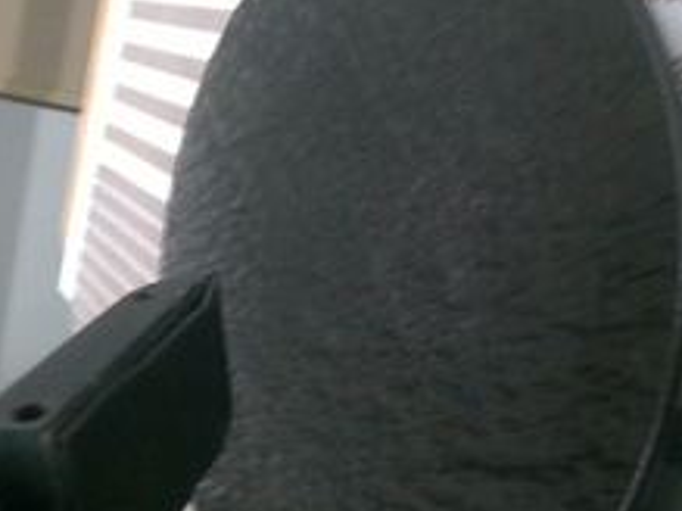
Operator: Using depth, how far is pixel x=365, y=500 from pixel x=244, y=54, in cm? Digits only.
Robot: 15.1
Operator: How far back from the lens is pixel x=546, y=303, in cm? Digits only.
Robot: 14.0
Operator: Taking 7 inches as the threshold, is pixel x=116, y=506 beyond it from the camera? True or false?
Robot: False
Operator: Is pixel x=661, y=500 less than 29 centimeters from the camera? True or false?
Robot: True
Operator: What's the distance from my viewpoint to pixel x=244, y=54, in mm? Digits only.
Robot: 240
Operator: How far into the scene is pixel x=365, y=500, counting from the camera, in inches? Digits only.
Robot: 7.2
